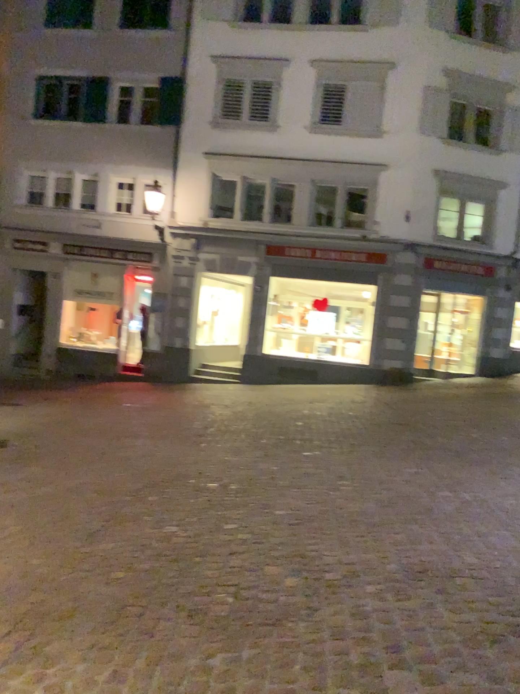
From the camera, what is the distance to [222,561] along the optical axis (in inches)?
127

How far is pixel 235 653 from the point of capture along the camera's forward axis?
89.1 inches

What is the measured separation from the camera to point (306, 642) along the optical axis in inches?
91.5

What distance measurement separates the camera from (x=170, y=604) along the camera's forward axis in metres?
2.70

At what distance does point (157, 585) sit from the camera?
2914 millimetres

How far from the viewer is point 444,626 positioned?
8.02 feet

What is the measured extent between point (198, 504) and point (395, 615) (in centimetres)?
205

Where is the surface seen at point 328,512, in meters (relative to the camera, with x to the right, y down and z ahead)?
(0.49, 1.23, 4.09)

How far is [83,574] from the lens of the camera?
3.07 meters

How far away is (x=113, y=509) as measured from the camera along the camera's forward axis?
418 cm

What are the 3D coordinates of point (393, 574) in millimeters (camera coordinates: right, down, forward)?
(695, 1223, 2988)

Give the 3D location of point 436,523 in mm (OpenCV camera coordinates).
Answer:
(1172, 1215, 3803)

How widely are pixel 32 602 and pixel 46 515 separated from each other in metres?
1.38

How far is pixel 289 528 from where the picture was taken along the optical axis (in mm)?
3758
